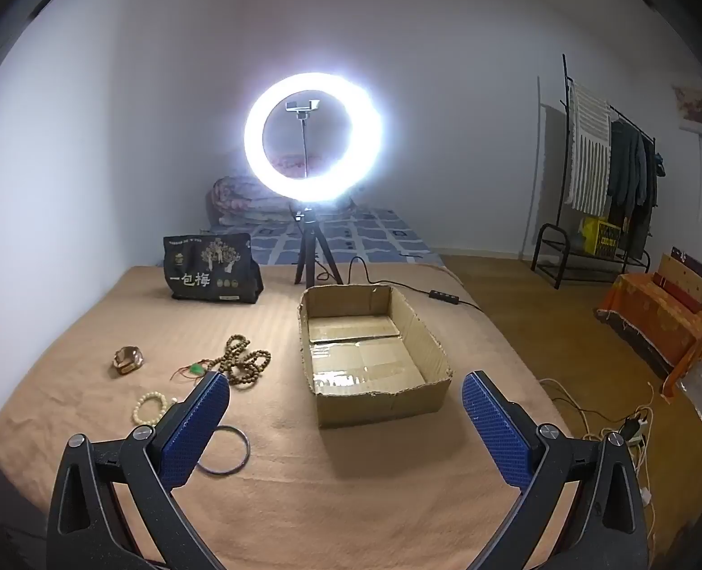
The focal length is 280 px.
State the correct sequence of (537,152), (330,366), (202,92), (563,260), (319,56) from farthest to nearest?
(537,152)
(563,260)
(319,56)
(202,92)
(330,366)

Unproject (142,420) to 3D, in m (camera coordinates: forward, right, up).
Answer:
(0.261, -0.281, -0.181)

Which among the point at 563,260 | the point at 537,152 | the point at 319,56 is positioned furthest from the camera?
the point at 537,152

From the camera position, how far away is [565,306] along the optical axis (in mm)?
1272

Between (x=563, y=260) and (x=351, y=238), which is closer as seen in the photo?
(x=351, y=238)

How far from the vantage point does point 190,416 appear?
0.232 feet

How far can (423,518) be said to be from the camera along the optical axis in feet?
0.63

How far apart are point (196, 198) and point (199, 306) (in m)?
0.82

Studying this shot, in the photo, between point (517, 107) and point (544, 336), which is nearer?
point (544, 336)

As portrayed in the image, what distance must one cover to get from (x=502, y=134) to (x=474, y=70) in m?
0.52

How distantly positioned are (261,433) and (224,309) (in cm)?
32.8

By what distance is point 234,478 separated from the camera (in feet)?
0.72

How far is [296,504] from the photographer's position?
0.20 meters

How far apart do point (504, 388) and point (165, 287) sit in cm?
78.2

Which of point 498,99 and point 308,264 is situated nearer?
point 308,264

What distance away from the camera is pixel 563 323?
1112 mm

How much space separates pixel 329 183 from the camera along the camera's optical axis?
0.51 meters

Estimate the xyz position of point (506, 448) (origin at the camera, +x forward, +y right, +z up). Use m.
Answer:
(0.066, 0.049, -0.051)

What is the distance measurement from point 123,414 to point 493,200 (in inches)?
86.49

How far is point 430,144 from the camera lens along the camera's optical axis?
160.1 cm

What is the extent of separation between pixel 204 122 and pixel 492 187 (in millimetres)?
1869

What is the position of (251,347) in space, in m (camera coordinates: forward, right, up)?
(0.431, -0.164, -0.103)

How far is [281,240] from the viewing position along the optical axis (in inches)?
40.76
